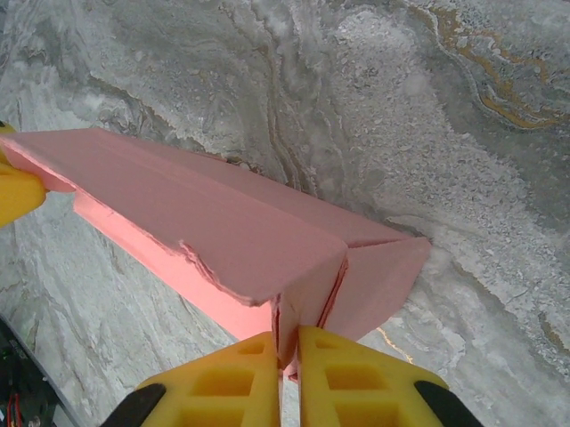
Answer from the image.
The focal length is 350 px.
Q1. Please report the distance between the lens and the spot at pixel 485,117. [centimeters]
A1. 16.8 cm, roughly.

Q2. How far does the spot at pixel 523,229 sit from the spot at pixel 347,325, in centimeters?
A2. 10.1 cm

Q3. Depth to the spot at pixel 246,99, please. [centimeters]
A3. Estimated at 25.2 cm.

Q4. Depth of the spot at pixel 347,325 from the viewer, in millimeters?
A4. It's 120 mm away.

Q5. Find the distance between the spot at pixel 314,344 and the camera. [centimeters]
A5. Close to 8.0 cm.

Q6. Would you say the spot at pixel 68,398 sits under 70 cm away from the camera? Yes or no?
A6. yes

